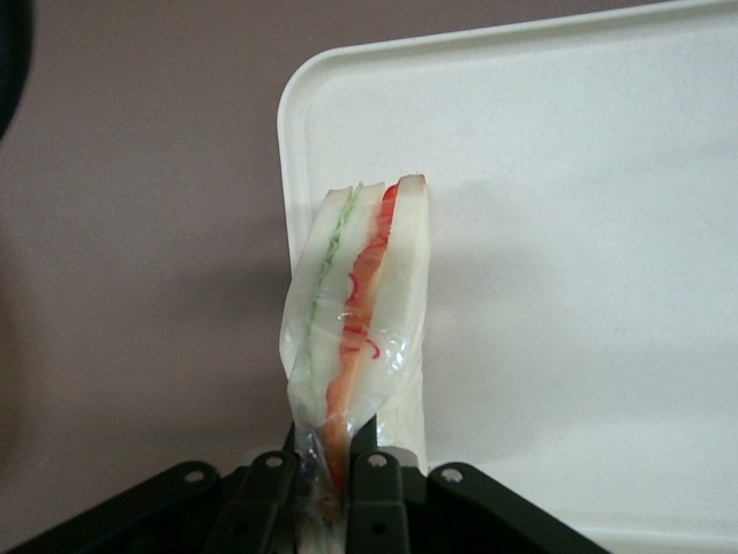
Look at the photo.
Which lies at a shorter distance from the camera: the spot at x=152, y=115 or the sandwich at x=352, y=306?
the sandwich at x=352, y=306
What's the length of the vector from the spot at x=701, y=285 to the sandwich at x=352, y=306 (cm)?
17.5 cm
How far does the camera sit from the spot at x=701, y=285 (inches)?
8.4 in
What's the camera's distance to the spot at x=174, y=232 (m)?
0.259 m
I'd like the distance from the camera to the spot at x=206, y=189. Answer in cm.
25.1 cm
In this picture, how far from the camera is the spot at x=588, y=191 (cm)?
21.4 cm
